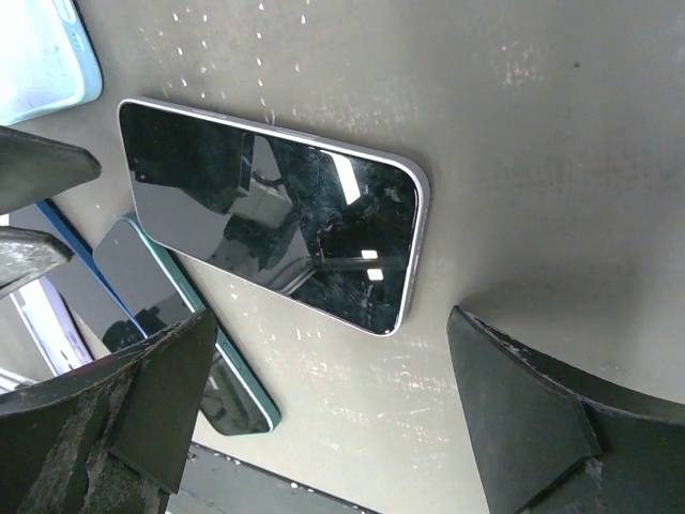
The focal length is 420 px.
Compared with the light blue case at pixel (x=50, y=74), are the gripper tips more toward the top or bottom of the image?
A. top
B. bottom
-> B. bottom
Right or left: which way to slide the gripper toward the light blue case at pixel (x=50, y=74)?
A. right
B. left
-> B. left
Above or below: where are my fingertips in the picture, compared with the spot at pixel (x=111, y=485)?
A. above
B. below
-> A. above
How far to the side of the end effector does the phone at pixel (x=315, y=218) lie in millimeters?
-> 6 millimetres to the left
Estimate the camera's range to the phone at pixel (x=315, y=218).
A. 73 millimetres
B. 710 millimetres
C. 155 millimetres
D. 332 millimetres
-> C. 155 millimetres
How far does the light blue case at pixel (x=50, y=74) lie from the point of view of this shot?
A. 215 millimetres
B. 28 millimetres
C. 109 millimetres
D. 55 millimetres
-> A. 215 millimetres
